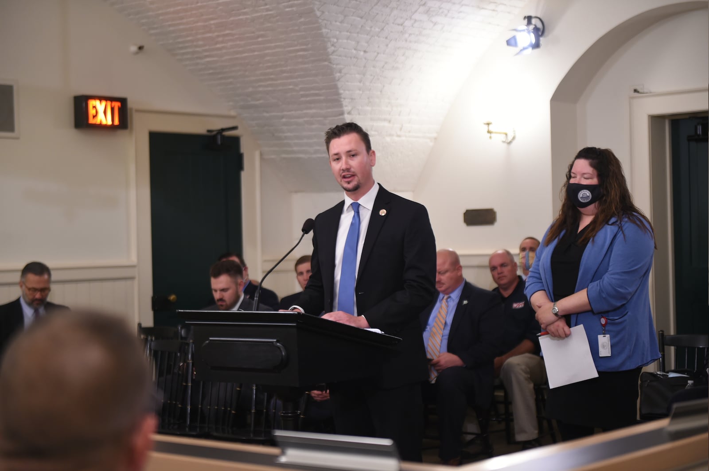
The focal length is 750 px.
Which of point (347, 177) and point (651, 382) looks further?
point (651, 382)

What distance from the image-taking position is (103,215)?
6000mm

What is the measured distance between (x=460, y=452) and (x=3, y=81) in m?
4.16

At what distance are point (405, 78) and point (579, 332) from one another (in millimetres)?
3805

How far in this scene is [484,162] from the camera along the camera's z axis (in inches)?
246

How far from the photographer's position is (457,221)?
21.0ft

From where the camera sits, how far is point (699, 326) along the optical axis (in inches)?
222

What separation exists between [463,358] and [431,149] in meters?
2.75

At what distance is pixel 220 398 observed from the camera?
397 cm

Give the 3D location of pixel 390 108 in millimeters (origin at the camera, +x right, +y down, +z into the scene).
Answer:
(294, -1032, 6133)

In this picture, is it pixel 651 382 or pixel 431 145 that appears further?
pixel 431 145

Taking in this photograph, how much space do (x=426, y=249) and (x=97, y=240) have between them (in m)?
4.35

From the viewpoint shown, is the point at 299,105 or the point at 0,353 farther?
the point at 299,105

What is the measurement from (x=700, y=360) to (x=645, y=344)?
1.72 meters

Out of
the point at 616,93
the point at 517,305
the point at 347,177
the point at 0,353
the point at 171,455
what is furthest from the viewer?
the point at 616,93

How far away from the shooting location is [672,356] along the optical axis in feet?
18.2

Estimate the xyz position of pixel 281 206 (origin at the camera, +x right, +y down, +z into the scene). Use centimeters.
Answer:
(-69, -27, 710)

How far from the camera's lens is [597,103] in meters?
5.89

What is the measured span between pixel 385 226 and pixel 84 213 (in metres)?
4.27

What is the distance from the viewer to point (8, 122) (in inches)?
218

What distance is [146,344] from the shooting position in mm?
4395

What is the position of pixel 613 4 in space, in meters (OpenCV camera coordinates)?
(1.86, -1.66, 5.41)

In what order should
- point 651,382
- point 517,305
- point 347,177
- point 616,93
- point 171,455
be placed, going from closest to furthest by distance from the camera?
point 171,455, point 347,177, point 651,382, point 517,305, point 616,93
